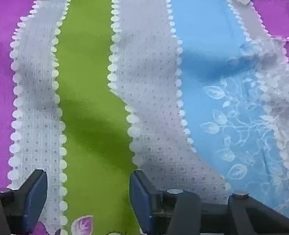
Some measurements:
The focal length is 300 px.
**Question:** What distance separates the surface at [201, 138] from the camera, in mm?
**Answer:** 226mm.

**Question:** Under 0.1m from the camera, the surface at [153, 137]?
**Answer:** No.

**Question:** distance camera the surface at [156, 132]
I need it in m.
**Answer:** 0.19m.

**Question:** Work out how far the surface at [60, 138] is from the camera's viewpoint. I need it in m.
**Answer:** 0.20m.

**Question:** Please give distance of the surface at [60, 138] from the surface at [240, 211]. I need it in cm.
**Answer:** 14cm.

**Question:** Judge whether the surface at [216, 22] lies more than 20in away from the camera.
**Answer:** No.

